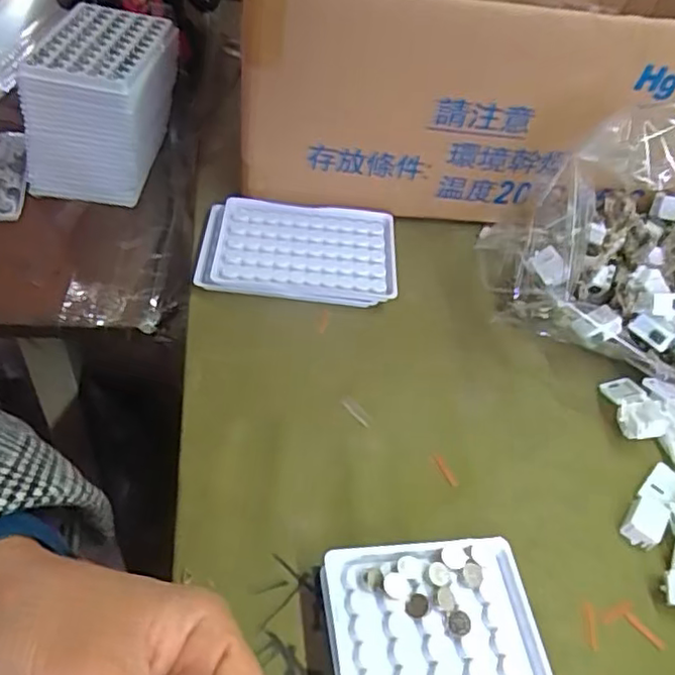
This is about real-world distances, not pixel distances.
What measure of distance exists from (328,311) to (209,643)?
262mm

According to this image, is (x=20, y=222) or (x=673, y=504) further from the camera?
(x=20, y=222)

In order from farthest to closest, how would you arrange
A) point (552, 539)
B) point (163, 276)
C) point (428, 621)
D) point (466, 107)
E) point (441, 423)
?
point (163, 276) → point (466, 107) → point (441, 423) → point (552, 539) → point (428, 621)

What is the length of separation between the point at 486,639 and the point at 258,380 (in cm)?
19.2

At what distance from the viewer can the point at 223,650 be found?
213mm

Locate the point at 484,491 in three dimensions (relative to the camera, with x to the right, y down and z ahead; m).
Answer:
(0.084, 0.088, 0.363)

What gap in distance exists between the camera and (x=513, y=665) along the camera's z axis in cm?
28.4

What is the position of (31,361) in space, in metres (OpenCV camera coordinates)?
(-0.278, 0.022, 0.561)

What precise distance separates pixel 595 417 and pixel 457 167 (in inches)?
8.07

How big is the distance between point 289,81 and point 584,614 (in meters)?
0.367

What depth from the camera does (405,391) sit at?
40.6 cm

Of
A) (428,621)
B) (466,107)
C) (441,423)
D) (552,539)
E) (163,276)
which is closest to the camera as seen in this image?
(428,621)

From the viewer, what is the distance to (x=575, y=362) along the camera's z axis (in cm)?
43.3

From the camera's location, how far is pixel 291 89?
0.434 metres

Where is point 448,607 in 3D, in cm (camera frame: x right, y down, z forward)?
(5.1, 12.6, 29.5)

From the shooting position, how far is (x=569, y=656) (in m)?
0.307

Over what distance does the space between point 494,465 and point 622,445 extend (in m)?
0.089

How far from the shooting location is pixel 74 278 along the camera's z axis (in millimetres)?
492

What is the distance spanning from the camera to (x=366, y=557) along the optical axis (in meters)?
0.305

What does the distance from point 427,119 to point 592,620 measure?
32.5 centimetres

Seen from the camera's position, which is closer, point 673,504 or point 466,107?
point 673,504

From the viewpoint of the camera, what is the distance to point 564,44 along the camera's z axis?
406 millimetres

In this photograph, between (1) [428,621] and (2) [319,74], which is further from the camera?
(2) [319,74]
